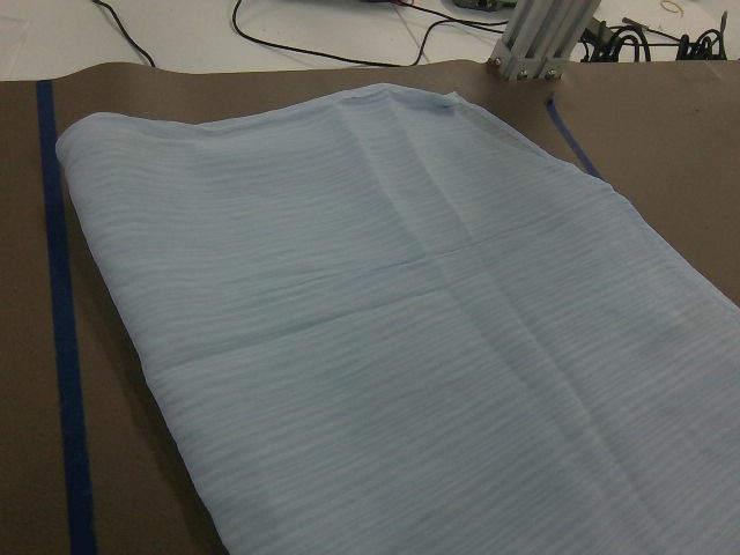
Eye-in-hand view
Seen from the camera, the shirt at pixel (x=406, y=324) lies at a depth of 12.7 in.
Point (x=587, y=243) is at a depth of 15.6 in.
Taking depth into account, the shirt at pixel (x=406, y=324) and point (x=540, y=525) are 5.0 in apart.
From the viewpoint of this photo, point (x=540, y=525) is 10.6 in away.
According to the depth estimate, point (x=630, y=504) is 11.2 in from the camera.
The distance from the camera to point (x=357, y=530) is 9.8 in.
